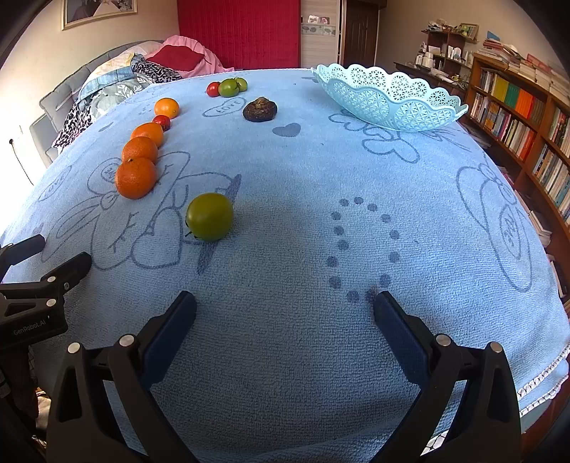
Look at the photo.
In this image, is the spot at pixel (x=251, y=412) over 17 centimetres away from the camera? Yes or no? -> No.
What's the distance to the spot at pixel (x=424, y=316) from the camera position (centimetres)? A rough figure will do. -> 9 centimetres.
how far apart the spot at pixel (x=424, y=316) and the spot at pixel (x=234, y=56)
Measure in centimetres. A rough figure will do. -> 337 centimetres.
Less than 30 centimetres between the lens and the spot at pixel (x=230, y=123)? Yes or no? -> Yes.
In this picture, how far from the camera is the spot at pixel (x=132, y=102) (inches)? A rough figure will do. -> 15 inches.
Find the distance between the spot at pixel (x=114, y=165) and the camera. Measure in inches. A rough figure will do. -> 8 inches.
